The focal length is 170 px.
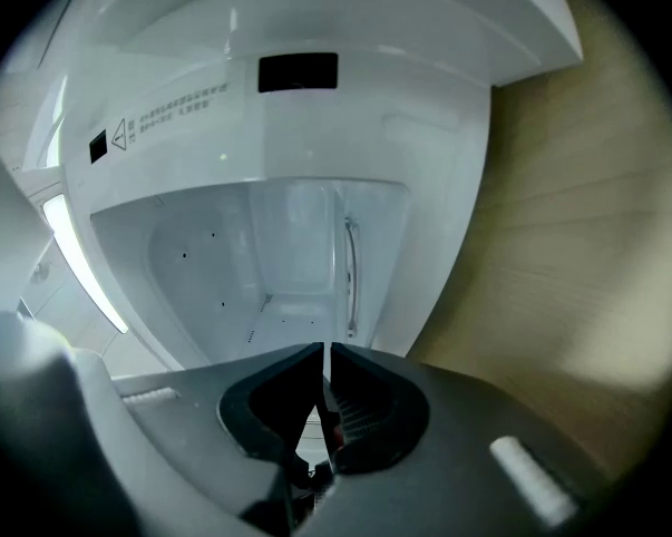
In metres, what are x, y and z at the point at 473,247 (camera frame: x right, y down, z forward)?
(0.076, -0.011, 0.079)

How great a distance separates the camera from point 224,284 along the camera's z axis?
25.2cm

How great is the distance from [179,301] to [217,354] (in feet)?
0.355

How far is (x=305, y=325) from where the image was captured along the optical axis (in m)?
0.376

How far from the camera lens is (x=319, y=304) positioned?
42.0cm

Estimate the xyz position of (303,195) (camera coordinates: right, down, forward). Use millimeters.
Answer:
(-66, -150, 326)

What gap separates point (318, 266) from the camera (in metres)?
0.416

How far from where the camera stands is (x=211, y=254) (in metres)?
0.221

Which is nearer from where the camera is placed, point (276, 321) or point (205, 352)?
point (205, 352)

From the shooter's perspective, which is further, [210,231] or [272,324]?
[272,324]

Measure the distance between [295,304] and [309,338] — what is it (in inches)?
3.80

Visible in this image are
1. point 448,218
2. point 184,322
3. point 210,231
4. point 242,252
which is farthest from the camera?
point 242,252

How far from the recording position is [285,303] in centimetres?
41.2

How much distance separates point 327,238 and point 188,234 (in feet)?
0.878

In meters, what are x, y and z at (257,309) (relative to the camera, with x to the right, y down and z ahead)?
(-0.183, 0.097, 0.371)

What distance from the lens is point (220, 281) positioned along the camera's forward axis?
240 mm

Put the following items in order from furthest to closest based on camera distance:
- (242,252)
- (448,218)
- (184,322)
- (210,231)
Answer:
1. (242,252)
2. (210,231)
3. (184,322)
4. (448,218)

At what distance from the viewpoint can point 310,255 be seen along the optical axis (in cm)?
39.9

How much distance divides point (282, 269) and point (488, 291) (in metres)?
0.400

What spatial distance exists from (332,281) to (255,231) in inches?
8.79

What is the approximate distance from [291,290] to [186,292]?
27.6cm

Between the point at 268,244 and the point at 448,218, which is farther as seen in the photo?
the point at 268,244

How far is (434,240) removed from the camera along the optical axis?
0.066 m
